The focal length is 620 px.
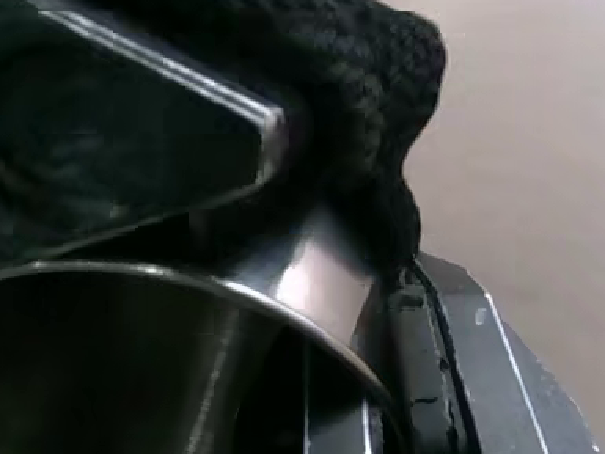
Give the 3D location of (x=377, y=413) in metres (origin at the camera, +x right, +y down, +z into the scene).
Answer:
(0.008, 0.019, 0.064)

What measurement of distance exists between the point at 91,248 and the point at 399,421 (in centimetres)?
3.5

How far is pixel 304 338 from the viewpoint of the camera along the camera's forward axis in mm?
68

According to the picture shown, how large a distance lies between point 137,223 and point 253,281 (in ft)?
0.040

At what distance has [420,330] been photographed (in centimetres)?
7.0

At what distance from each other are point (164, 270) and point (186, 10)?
0.024 m

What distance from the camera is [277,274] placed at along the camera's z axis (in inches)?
2.40

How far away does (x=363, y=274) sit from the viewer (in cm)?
7.0

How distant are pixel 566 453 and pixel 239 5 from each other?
5.1 centimetres

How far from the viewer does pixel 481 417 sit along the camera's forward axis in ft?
0.196

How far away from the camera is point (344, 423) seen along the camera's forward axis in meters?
0.061

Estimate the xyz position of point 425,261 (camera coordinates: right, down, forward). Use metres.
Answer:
(0.016, 0.005, 0.083)

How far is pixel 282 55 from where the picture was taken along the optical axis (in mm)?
57

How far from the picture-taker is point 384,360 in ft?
0.221

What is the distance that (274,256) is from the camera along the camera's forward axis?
0.062 metres

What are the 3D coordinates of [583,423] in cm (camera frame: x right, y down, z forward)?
(2.8, 2.0, 6.2)
